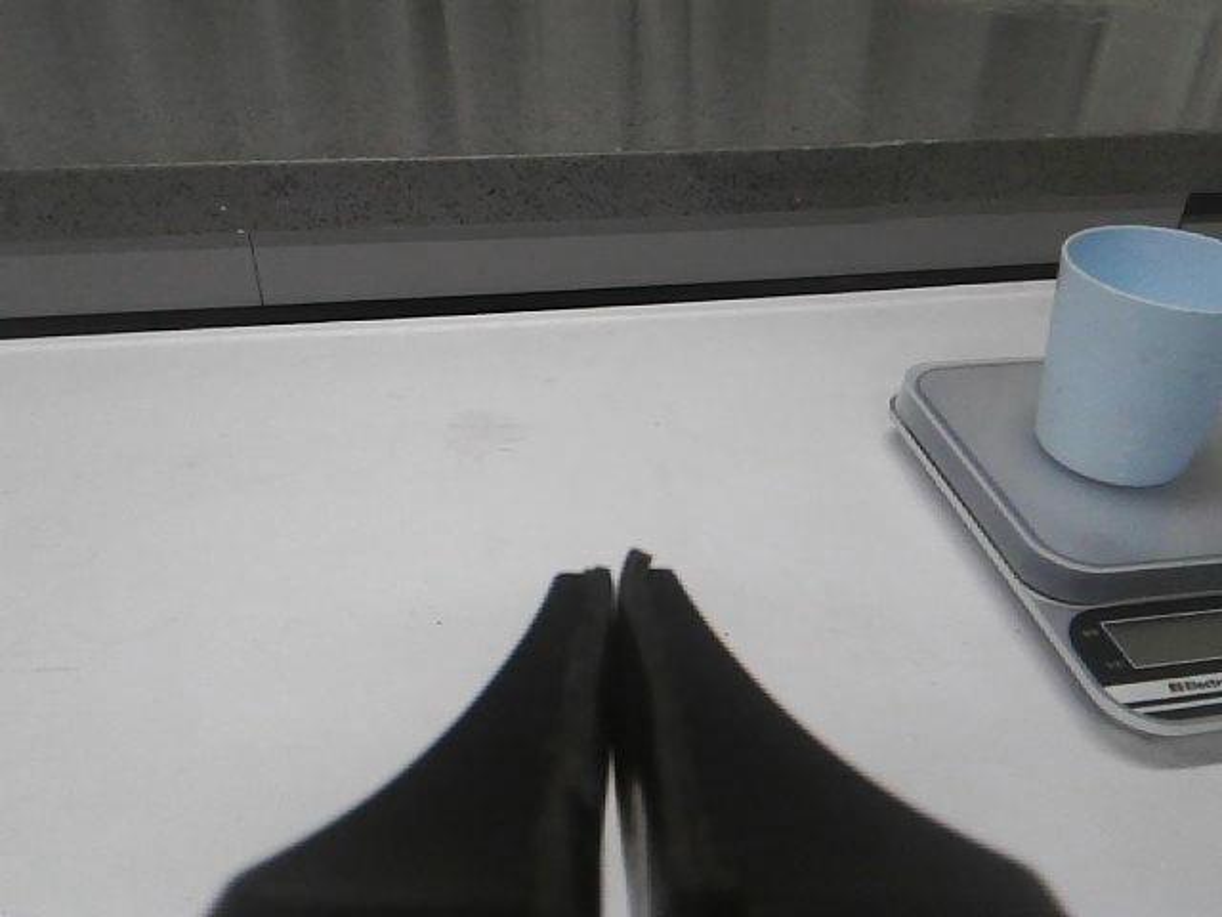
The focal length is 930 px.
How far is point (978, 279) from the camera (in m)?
0.62
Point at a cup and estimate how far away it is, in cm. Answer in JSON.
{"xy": [1131, 386], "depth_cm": 34.0}
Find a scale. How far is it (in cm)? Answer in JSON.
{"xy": [1114, 568], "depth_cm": 33.3}
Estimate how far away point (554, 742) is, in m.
0.08
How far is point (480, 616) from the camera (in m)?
0.35
